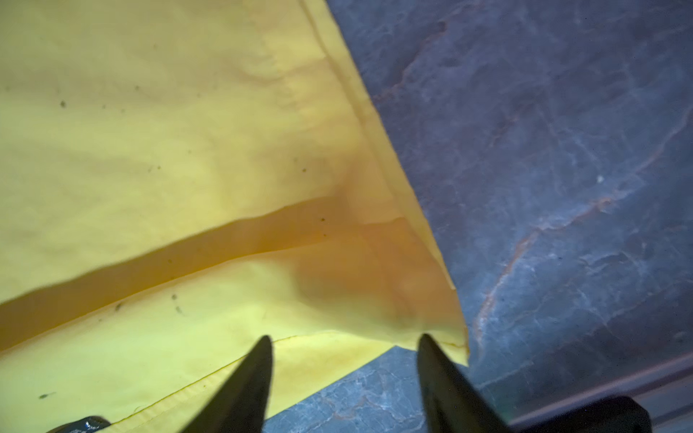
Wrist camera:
Figure out whether the point at x=498, y=212 or the point at x=306, y=62 is nearer the camera. -> the point at x=306, y=62
From this vantage point, how far off is the point at x=259, y=351 in inches? -> about 3.2 in
Depth of the point at x=248, y=230 from the viewer in inches? -> about 5.1 in
Quick sanity check: the point at x=240, y=377 more than 2 in out from the camera? Yes or no? -> yes
how far the point at x=82, y=123 from the point at x=248, y=230
In inches, please. -> about 3.6 in
Is the point at x=149, y=25 out past 2.6 in from the camera? Yes or no? -> yes
What's the z-distance of the point at x=82, y=123 from the camera in inches? -> about 4.6 in
The point at x=240, y=377 from the point at x=498, y=212, distance in inches? -> about 5.7 in
